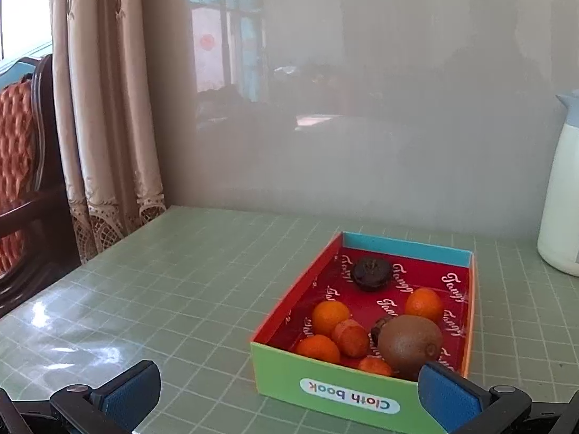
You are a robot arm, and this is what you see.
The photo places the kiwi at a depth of 298 millimetres.
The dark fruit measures 49 millimetres across.
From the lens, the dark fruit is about 450 millimetres away.
